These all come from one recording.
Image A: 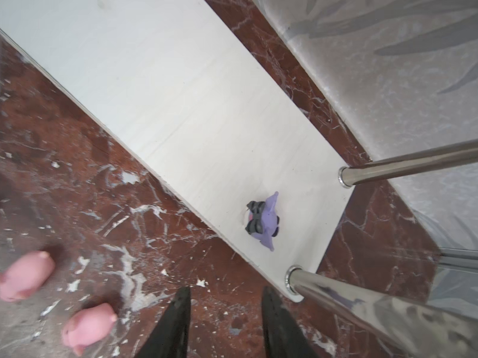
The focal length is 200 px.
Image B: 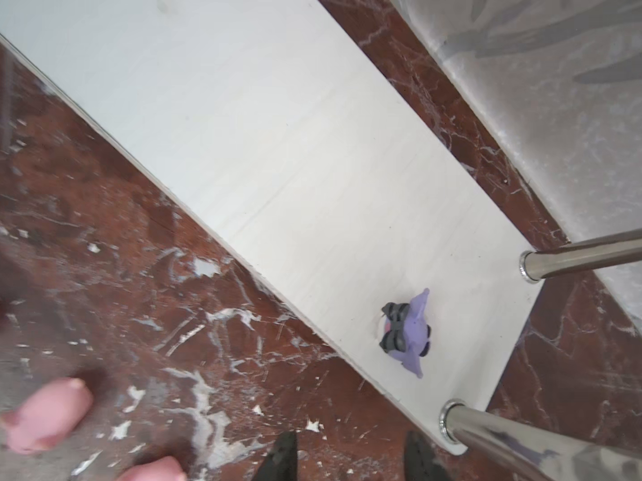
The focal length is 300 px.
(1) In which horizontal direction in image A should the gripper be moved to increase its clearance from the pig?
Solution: Right.
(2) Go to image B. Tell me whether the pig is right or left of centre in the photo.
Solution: Left.
